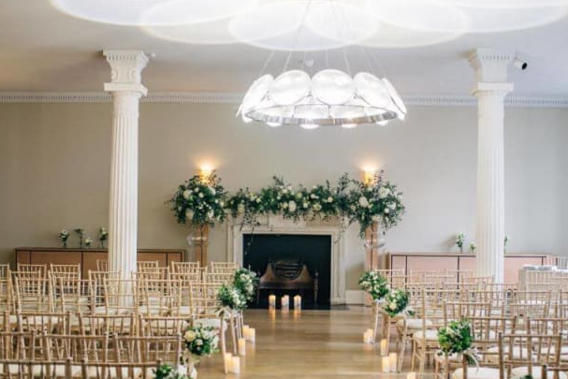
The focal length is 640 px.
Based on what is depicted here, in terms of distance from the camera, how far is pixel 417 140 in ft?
46.1

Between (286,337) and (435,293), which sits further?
(286,337)

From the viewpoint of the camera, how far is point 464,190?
46.1 ft

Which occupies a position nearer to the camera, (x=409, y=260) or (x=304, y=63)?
(x=304, y=63)

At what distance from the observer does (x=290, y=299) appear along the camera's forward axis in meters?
13.8

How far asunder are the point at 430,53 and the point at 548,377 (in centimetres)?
602

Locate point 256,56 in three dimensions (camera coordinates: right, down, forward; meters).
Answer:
(-0.44, -2.13, 10.40)

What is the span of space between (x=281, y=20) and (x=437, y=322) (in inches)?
169

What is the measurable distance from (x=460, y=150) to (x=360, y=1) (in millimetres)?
7171

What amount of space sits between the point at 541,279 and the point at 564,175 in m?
5.10

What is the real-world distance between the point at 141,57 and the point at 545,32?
5.89m

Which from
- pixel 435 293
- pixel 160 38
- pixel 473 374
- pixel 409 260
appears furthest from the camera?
pixel 409 260

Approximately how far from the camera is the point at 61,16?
830 centimetres

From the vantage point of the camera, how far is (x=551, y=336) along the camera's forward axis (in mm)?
4376

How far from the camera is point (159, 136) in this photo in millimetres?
14161

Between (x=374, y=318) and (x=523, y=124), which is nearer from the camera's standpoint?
(x=374, y=318)

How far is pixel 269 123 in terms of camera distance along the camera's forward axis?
8318mm

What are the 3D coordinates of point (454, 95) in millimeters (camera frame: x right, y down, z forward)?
(3688, -2023, 13934)

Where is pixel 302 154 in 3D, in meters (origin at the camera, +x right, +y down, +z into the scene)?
(0.41, -0.76, 14.09)

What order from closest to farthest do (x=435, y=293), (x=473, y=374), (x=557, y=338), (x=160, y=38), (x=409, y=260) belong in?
1. (x=557, y=338)
2. (x=473, y=374)
3. (x=435, y=293)
4. (x=160, y=38)
5. (x=409, y=260)

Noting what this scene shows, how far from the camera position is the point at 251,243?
558 inches

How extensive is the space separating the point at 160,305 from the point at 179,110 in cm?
779

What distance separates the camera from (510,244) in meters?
14.0
